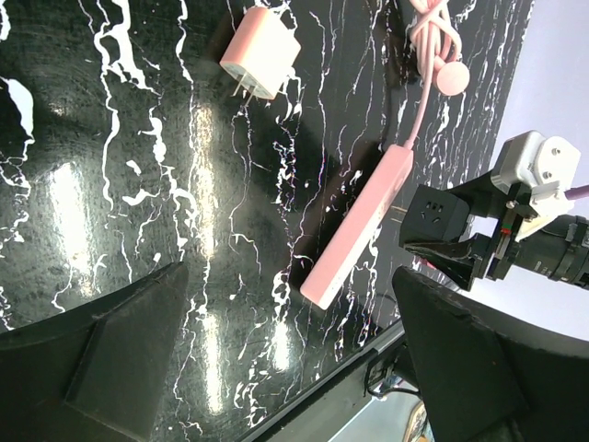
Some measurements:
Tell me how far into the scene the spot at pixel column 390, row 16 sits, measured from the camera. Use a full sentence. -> The distance from the camera to the spot at pixel column 390, row 16 is 14.0 inches.
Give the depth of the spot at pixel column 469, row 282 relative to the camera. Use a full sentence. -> Along the camera's viewing axis, the spot at pixel column 469, row 282 is 13.5 inches out.
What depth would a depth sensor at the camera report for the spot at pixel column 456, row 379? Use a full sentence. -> In this image, the depth of the spot at pixel column 456, row 379 is roughly 3.6 inches.
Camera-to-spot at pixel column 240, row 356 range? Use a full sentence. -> The distance from the camera to the spot at pixel column 240, row 356 is 14.3 inches.
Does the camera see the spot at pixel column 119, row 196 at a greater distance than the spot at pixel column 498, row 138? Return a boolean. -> false
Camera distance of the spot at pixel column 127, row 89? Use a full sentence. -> The distance from the camera to the spot at pixel column 127, row 89 comes out to 8.2 inches.
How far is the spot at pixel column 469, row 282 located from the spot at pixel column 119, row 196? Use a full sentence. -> The segment joining the spot at pixel column 469, row 282 and the spot at pixel column 119, row 196 has a length of 12.3 inches.
